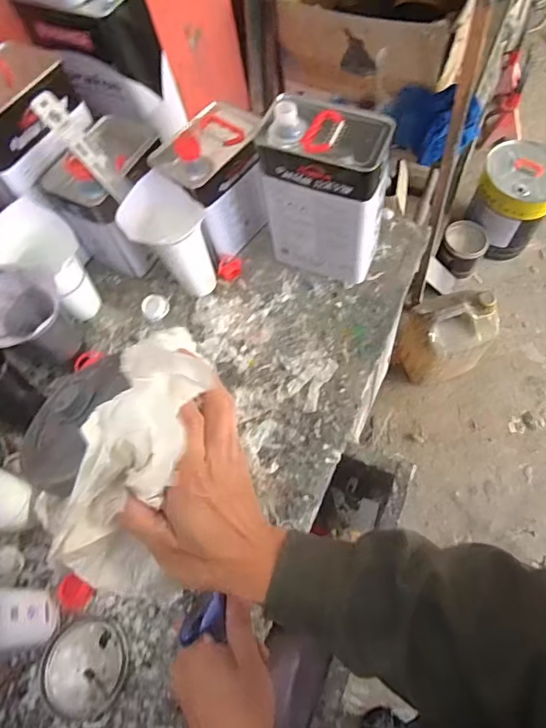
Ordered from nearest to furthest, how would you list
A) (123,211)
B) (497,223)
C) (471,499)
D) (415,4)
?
1. (123,211)
2. (415,4)
3. (471,499)
4. (497,223)

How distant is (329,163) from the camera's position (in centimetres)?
59.3

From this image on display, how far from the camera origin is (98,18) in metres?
0.654

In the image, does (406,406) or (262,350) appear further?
(406,406)

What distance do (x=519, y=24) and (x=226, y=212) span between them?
1.842 m

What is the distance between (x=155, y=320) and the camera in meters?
0.821

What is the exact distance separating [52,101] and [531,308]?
1.564m

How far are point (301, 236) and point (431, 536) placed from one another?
1050 millimetres

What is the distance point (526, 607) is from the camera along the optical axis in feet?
1.033

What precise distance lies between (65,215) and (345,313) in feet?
1.500

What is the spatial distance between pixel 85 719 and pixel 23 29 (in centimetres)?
90.4

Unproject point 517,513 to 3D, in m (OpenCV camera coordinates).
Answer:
(0.717, 0.426, 1.423)

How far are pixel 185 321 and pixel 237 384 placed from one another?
143 millimetres

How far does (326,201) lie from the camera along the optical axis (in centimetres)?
65.4

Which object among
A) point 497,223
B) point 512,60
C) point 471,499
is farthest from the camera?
point 512,60

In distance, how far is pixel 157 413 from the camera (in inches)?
12.58

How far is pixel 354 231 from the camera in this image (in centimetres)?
68.3

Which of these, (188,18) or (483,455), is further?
(483,455)

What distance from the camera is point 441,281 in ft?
5.409

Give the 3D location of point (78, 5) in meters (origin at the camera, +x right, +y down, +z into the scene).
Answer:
(-0.264, -0.496, 0.659)

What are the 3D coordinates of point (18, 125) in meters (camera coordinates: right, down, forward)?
(-0.343, -0.331, 0.683)

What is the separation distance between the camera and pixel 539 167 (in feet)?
4.603

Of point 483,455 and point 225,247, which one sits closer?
point 225,247
